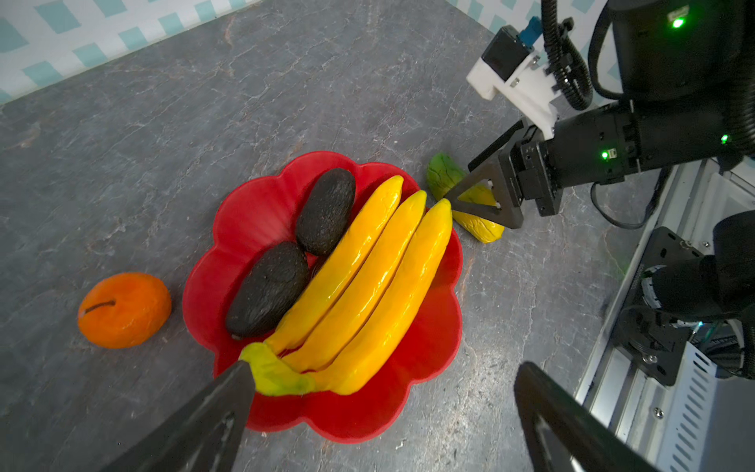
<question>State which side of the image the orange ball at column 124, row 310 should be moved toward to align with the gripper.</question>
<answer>Right.</answer>
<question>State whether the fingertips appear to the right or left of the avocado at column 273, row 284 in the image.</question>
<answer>Right.</answer>
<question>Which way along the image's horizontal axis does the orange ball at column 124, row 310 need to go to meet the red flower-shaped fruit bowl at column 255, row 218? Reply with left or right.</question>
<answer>Right.</answer>
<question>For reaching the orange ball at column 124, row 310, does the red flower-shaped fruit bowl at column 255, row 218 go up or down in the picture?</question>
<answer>Down.</answer>
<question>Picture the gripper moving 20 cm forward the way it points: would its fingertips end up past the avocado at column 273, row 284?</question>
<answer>Yep.</answer>
